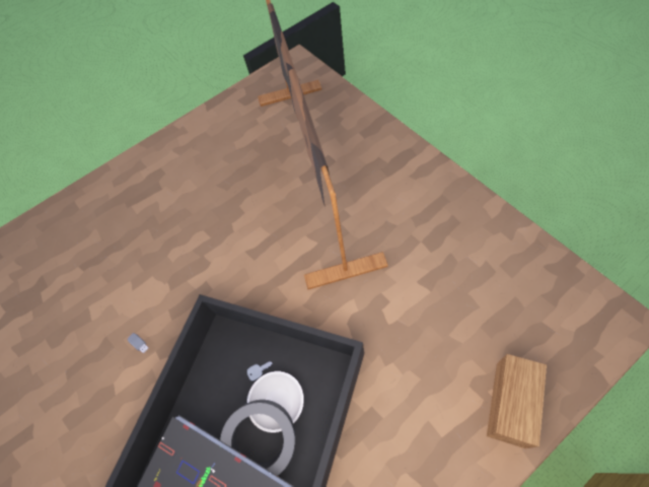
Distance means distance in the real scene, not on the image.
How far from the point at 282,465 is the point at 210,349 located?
255 millimetres

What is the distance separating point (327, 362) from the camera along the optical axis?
73.4cm

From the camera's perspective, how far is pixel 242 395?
2.376 ft

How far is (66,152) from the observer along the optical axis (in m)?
2.32

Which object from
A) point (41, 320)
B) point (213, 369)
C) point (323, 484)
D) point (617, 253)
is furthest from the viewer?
point (617, 253)

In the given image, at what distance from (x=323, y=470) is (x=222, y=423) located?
0.675 ft

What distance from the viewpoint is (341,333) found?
0.76m

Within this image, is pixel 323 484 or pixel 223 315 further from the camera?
pixel 223 315

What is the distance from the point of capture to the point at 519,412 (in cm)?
60.6

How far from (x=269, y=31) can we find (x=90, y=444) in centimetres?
252.1

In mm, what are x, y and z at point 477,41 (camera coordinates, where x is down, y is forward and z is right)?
(-1141, 2367, 862)

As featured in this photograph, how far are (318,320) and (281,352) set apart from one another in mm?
89

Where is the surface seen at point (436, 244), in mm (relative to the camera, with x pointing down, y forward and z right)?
(2, 821, 219)

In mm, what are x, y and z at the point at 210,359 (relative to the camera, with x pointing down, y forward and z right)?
(210, 761, -206)

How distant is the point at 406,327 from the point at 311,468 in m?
0.28

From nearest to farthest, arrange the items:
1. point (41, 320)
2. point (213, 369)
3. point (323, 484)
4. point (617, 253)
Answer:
point (323, 484) → point (213, 369) → point (41, 320) → point (617, 253)

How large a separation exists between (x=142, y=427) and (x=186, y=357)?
0.12 metres

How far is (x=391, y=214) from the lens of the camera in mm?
865

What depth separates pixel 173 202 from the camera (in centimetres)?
94.6

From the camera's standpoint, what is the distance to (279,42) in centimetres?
75.5

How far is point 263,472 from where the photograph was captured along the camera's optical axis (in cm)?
57.6
